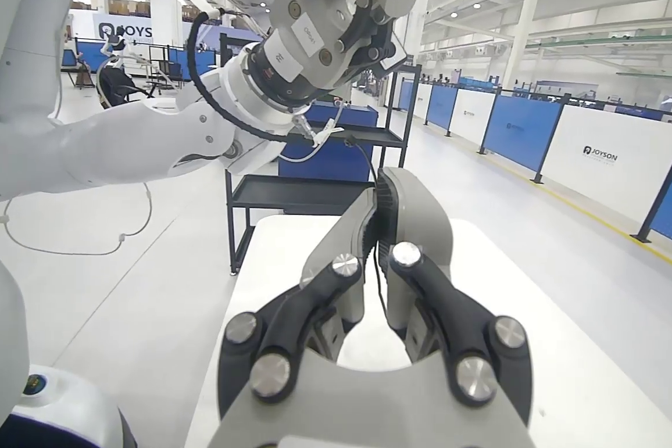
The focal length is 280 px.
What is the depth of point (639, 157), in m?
2.59
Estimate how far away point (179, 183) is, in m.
2.08
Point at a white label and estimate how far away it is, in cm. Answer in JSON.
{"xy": [305, 31], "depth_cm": 19.9}
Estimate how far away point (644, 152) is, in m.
2.53
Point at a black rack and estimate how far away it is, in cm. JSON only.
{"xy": [292, 194], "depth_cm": 135.4}
